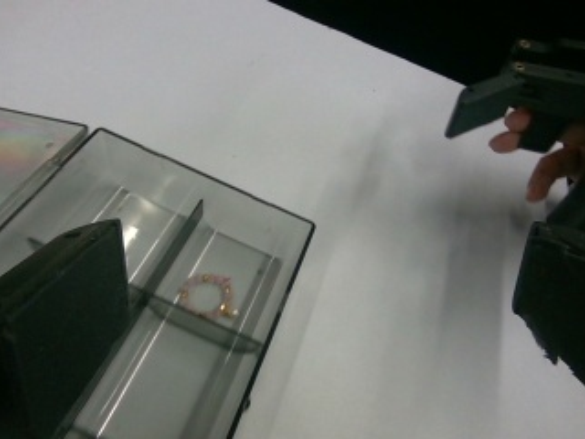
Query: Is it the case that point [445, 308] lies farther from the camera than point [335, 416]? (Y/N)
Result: Y.
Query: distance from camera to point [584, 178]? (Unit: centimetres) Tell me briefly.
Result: Along the camera's viewing axis, point [584, 178] is 23.4 centimetres out.
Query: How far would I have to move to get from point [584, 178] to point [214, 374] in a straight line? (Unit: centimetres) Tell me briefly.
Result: The real-world distance between point [584, 178] and point [214, 374] is approximately 23.4 centimetres.
